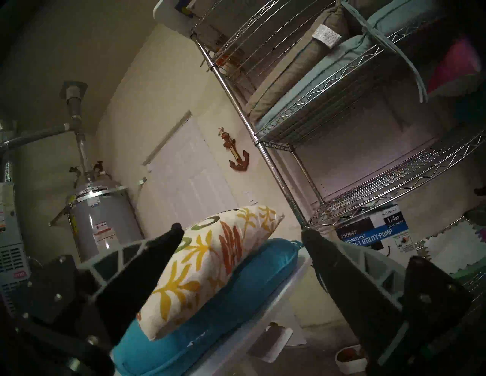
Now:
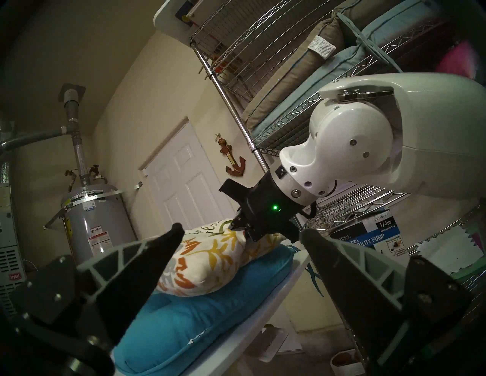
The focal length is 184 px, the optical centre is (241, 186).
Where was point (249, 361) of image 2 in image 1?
[252, 361]
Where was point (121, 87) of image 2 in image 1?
[124, 83]
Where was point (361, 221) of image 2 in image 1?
[369, 217]
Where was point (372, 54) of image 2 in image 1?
[378, 43]
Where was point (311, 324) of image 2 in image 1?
[316, 320]
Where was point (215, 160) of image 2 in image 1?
[218, 155]
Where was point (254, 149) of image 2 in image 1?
[258, 142]
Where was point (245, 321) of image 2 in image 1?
[248, 320]
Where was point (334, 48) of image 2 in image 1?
[339, 37]
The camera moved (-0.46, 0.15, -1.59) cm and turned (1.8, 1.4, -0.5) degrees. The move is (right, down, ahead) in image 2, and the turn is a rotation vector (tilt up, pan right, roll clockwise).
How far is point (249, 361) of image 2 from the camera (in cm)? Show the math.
Match in image 1: (252, 361)
Lens distortion: too large to triangulate
Depth by eye ≈ 34.1 cm
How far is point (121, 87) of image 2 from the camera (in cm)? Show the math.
Match in image 1: (124, 83)
Lens distortion: too large to triangulate
Depth by eye ≈ 201.8 cm
